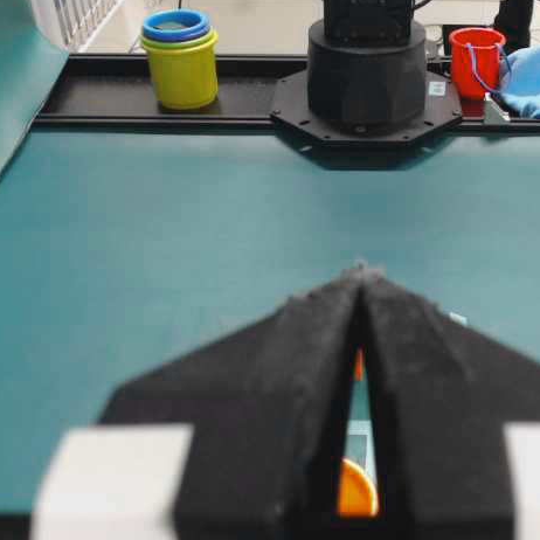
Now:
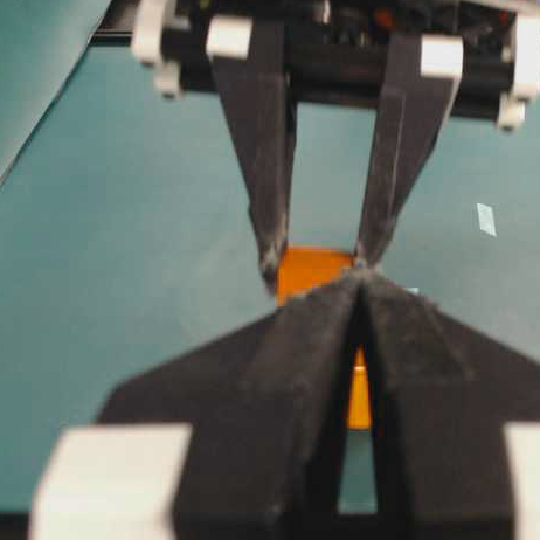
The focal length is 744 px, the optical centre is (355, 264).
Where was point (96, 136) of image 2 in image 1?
[29, 236]
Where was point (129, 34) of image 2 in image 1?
[76, 119]
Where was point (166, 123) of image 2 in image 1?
[108, 220]
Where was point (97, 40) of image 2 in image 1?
[39, 125]
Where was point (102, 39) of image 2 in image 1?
[44, 124]
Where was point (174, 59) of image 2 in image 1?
moved
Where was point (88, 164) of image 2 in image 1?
[17, 270]
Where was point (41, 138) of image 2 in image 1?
out of view
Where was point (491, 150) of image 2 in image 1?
[463, 248]
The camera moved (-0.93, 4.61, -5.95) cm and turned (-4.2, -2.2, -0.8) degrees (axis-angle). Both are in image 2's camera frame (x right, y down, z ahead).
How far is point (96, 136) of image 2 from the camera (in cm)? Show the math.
Same point in image 1: (29, 236)
Lens distortion: small
Corrected for the turn = (29, 236) rotated by (4.2, 2.2, 0.8) degrees = (62, 178)
Shift in y = 178 - 136 = 42 px
Pixels from centre = 178 - 264 = -86 px
Depth = (focal length × move down - pixels from centre × move ahead) / shift = (744 × 4.61 - (-86) × (-5.95)) / 42 = (3429.84 - 511.7) / 42 = 2918.14 / 42 = 69.5 cm
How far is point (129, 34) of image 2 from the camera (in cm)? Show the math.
Same point in image 1: (76, 119)
Lens distortion: small
Corrected for the turn = (76, 119) rotated by (4.2, 2.2, 0.8) degrees = (106, 60)
Shift in y = 60 - 34 = 26 px
Pixels from centre = 60 - 264 = -204 px
Depth = (focal length × move down - pixels from centre × move ahead) / shift = (744 × 4.61 - (-204) × (-5.95)) / 26 = (3429.84 - 1213.8) / 26 = 2216.04 / 26 = 85.2 cm
